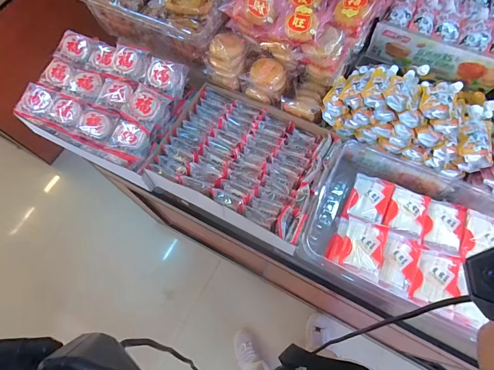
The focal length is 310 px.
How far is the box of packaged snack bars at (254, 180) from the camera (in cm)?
70.5
